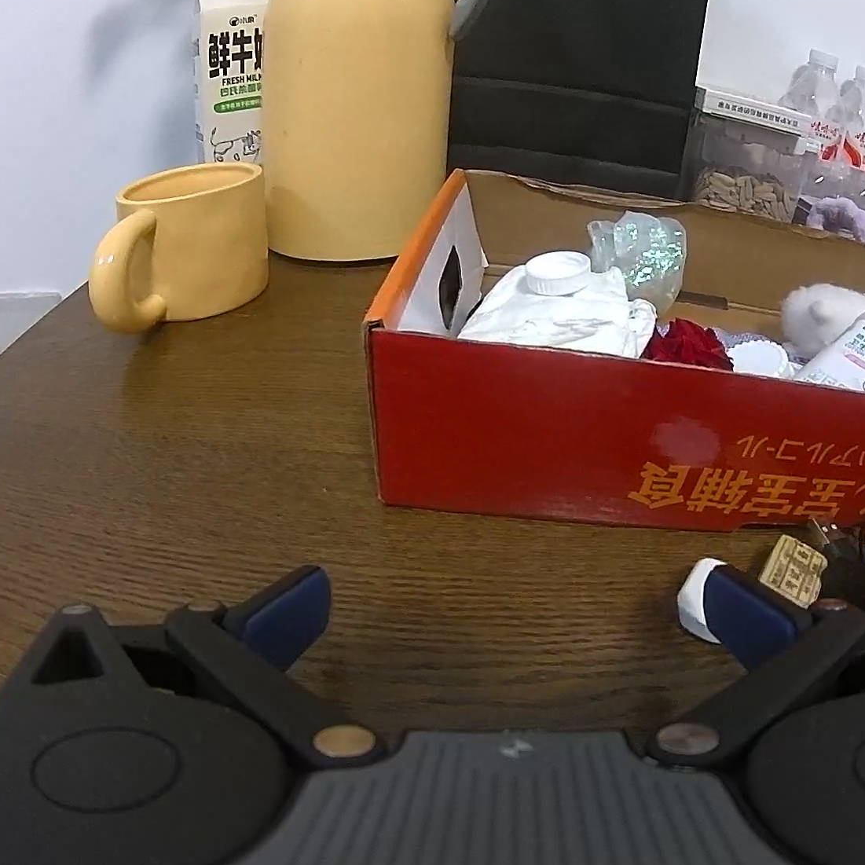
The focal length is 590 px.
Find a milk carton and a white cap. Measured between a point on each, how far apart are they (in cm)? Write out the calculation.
Milk carton: pixel (231, 1), depth ~ 35.0 cm
White cap: pixel (554, 271), depth ~ 26.1 cm
Offset in the image plane ~ 38.2 cm
Depth offset = 35.0 - 26.1 = 8.9 cm
Distance = sqrt(offset in the image plane**2 + depth offset**2) = sqrt(38.2**2 + 8.9**2) = 39.2 cm
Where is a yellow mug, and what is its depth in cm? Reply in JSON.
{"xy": [188, 247], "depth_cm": 28.5}
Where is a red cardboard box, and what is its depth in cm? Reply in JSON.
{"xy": [480, 427], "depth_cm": 18.4}
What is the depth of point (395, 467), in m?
0.196
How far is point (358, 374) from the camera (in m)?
0.281
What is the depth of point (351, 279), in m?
0.373
